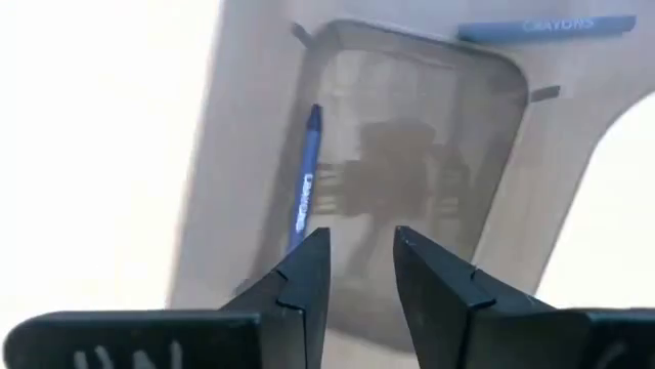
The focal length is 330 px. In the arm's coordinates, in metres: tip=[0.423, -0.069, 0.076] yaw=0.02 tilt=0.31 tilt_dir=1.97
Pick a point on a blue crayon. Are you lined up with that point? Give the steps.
Blue crayon: at (305, 185)
Where the gripper would land: (365, 212)
Error right in the image ≈ -0.034 m
Error up in the image ≈ 0.015 m
Image right, in the arm's axes = (cos(yaw), sin(yaw)) = (cos(0.02), sin(0.02)) = (1.000, 0.020)
Image up, in the arm's axes = (-sin(yaw), cos(yaw)) = (-0.020, 1.000)
Move = error right * image right + error up * image up = -0.034 * (1.000, 0.020) + 0.015 * (-0.020, 1.000) = (-0.034, 0.014) m
Target = tip + move = (0.423, -0.069) + (-0.034, 0.014) = (0.389, -0.055) m
Distance to move = sqrt((-0.034)^2 + 0.014^2) = 0.037 m
Lined up (within 0.02 m)? 0.037 >= 0.02, so no
